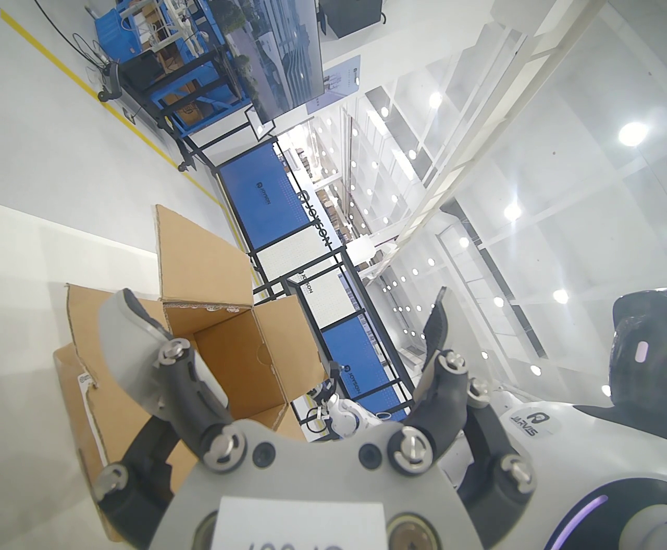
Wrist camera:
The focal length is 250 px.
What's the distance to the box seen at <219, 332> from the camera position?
About 0.56 m
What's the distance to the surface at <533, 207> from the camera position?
About 4.31 m
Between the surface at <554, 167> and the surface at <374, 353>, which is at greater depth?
The surface at <554, 167>
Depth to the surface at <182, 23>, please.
About 2.01 m
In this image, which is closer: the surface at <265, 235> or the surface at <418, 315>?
The surface at <265, 235>
